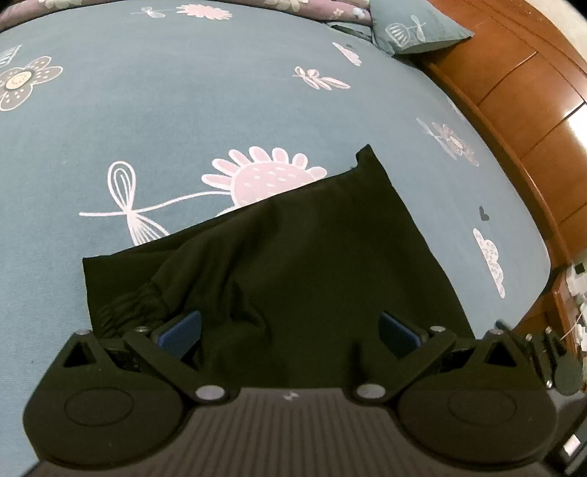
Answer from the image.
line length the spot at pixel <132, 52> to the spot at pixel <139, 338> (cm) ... 46.3
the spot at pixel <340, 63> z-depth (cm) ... 53.0
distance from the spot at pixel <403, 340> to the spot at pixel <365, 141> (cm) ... 35.3
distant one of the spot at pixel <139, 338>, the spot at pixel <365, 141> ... spot at pixel <365, 141>
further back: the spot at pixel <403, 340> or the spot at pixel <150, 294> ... spot at pixel <150, 294>
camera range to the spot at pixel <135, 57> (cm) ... 30.0
